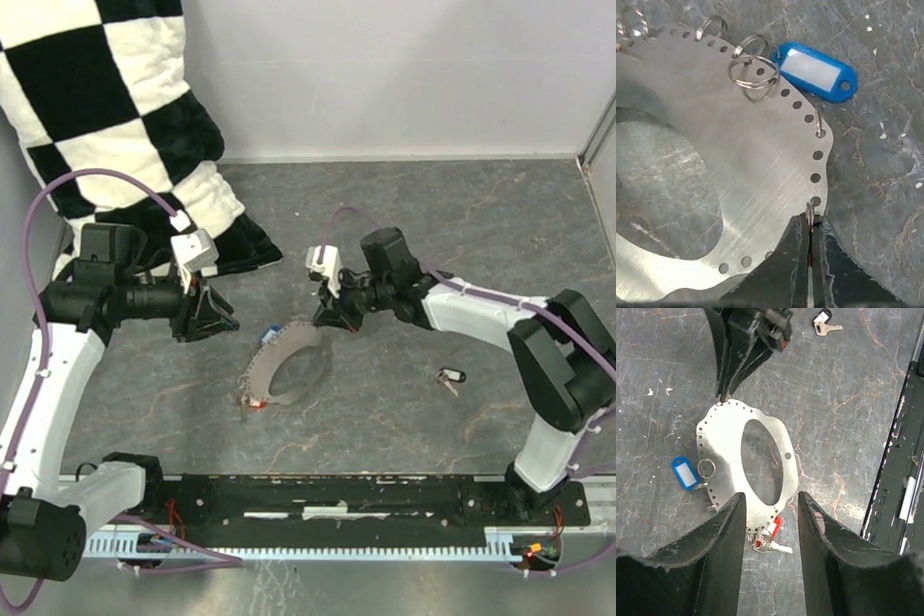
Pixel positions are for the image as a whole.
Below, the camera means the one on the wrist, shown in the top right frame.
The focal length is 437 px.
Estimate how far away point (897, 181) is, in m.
0.224
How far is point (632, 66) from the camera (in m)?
0.231
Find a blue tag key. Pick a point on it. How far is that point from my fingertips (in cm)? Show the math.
Where the fingertips would meet: pixel (811, 224), depth ≈ 15.0 cm
Blue tag key: pixel (818, 71), depth ≈ 23.2 cm
Forward = object depth − fingertip depth = 23.2 − 15.0 = 8.2 cm
Right of the fingertips ≈ 0.3 cm
Down from the fingertips ≈ -7.2 cm
Total distance = √(forward² + right² + down²) = √(8.2² + 0.3² + (-7.2)²) = 10.9 cm
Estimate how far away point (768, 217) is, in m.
0.198
